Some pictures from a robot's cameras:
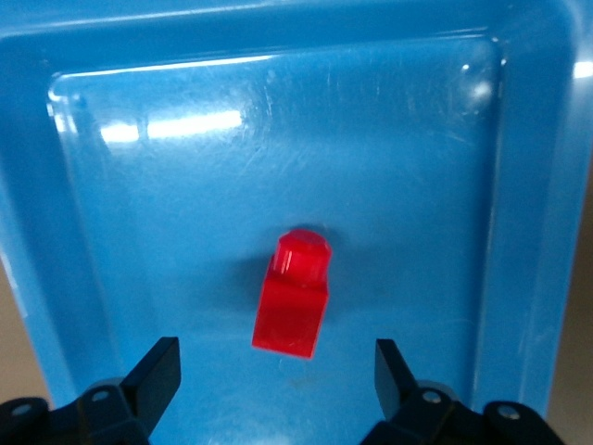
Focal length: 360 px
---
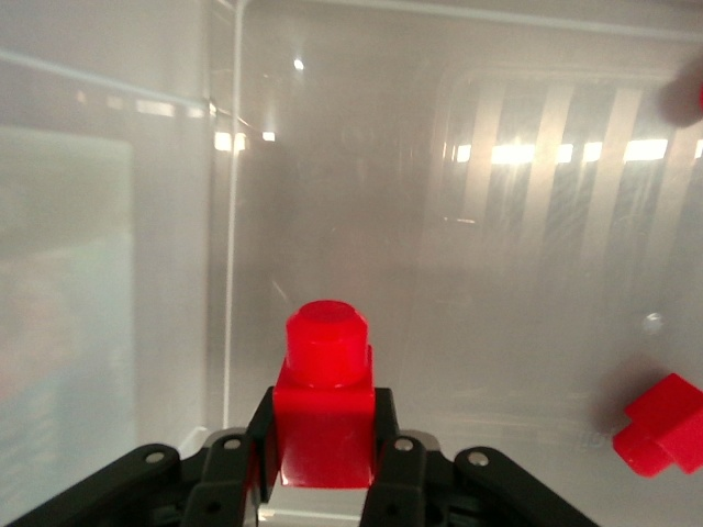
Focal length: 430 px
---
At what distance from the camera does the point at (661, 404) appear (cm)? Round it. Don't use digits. twenty-five centimetres
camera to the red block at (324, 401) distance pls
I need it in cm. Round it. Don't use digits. thirteen centimetres
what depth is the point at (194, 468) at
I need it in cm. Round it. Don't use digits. twelve centimetres
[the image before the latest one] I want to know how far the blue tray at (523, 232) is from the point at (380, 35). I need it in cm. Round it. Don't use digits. eleven centimetres
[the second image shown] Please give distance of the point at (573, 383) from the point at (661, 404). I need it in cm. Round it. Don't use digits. five centimetres
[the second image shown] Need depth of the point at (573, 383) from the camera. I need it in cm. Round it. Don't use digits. twenty-six centimetres
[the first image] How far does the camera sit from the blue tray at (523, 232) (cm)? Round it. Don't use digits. seventeen centimetres
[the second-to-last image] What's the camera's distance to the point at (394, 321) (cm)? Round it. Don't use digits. twenty centimetres
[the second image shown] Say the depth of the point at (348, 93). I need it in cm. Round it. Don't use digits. twenty-two centimetres
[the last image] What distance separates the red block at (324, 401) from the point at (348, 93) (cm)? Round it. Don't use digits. sixteen centimetres
